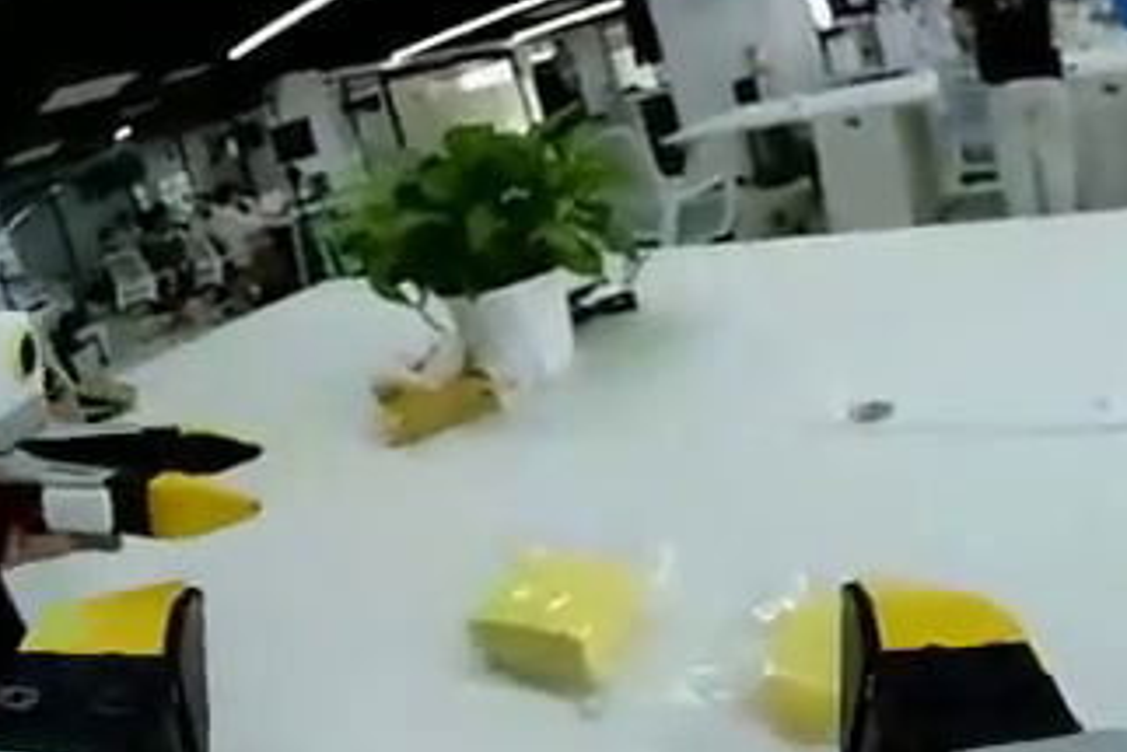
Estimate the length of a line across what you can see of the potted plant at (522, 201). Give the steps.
Real span: about 27.7 cm
Edge pixels: (444, 303), (583, 122)
Span in the image = sqrt((583 - 444)^2 + (303 - 122)^2) = 228 px
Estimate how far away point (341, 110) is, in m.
5.845
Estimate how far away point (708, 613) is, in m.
0.422
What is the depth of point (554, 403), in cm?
82.5
